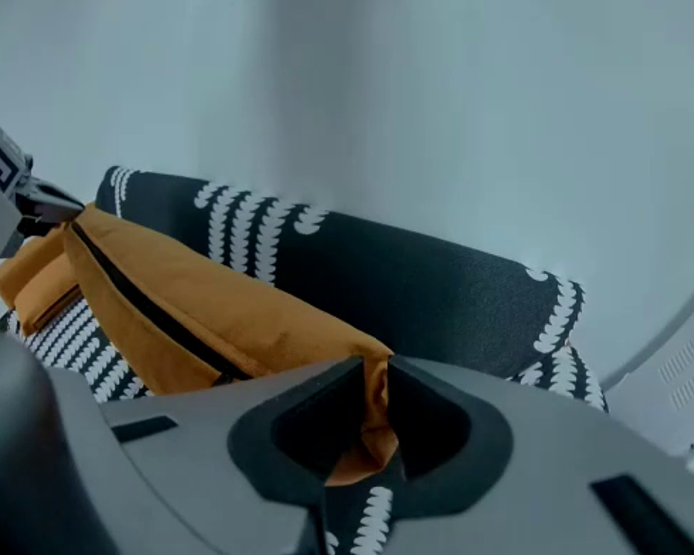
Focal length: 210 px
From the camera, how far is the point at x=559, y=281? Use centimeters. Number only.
26.4
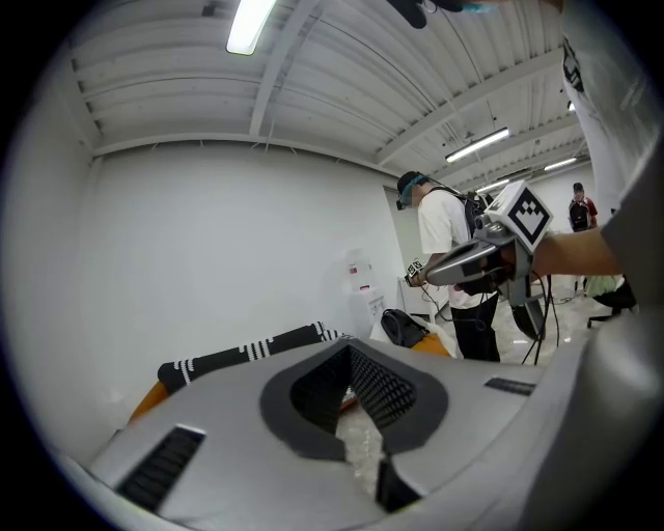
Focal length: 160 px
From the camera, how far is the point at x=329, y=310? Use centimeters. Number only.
162.3
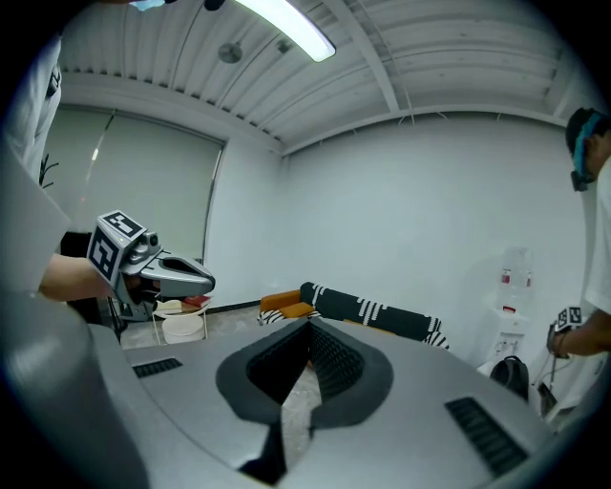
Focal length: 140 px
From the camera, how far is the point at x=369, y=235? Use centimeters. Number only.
136.8
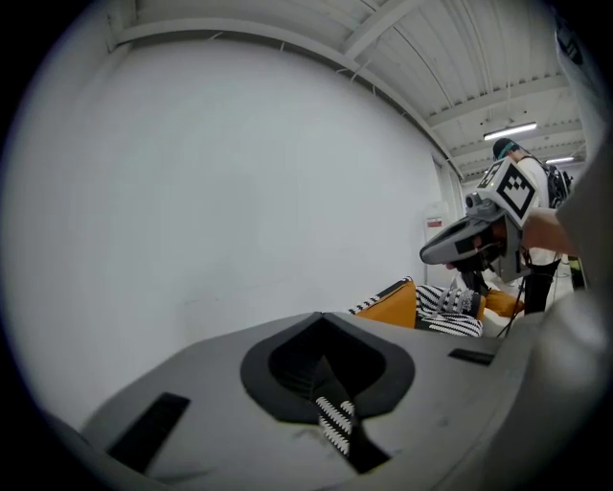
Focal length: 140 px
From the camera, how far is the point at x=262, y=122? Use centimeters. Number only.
66.7
